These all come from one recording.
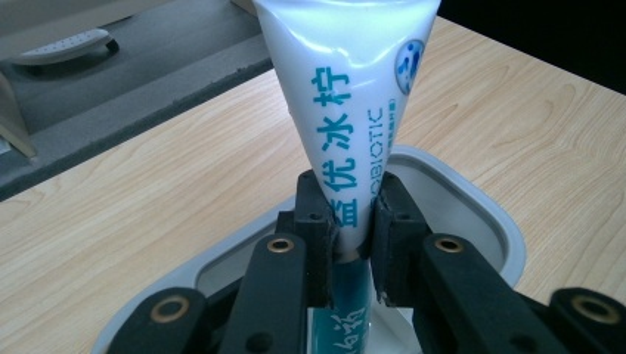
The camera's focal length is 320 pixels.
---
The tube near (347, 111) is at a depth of 7.5 centimetres.
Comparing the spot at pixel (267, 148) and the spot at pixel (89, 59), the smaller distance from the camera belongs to the spot at pixel (267, 148).
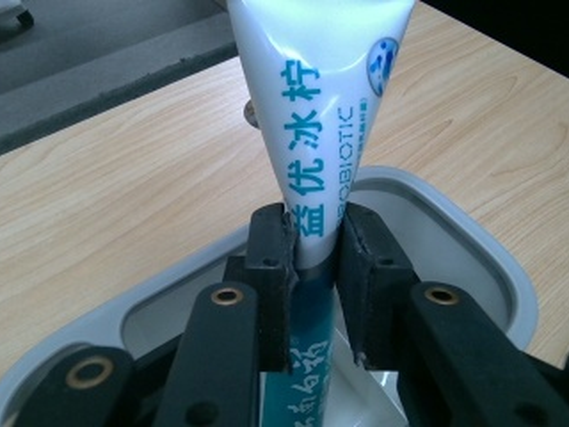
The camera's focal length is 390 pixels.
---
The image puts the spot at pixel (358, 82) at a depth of 7.7 centimetres.
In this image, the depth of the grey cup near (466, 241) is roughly 13.0 centimetres.
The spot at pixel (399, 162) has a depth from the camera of 29.6 centimetres.
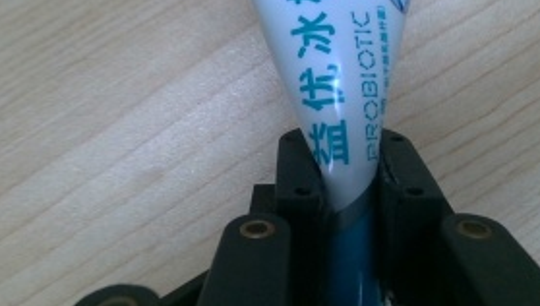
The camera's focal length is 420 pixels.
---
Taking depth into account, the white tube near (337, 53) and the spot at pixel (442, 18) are 5.3 centimetres apart.
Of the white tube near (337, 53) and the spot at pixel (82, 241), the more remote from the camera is the spot at pixel (82, 241).
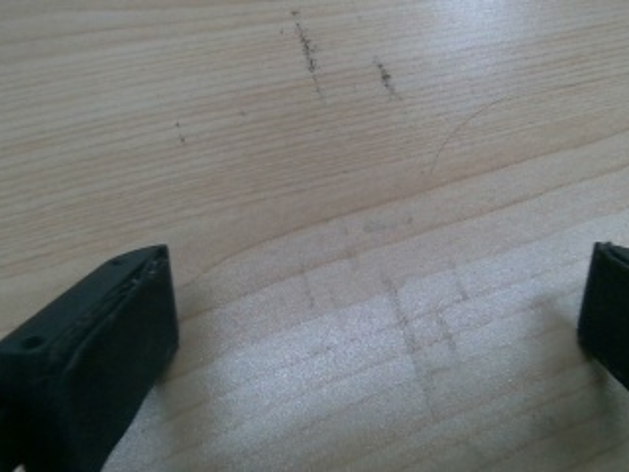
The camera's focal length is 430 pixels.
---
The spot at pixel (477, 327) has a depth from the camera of 9.6 centimetres.
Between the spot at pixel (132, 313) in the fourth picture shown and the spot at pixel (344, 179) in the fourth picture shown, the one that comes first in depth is the spot at pixel (132, 313) in the fourth picture shown.
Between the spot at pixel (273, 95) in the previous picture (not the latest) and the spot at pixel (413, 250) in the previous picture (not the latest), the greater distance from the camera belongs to the spot at pixel (273, 95) in the previous picture (not the latest).
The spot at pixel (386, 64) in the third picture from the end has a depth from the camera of 7.7 centimetres.
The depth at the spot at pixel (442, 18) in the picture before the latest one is 11.4 centimetres.
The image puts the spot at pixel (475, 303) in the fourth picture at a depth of 9.8 centimetres.
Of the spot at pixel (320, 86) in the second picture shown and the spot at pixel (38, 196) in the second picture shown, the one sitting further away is the spot at pixel (38, 196) in the second picture shown.
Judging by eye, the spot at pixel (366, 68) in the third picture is 8.0 centimetres from the camera.
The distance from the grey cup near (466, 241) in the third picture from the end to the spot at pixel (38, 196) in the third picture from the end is 27.5 centimetres.
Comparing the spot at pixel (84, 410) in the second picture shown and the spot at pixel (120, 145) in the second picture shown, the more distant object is the spot at pixel (120, 145) in the second picture shown.
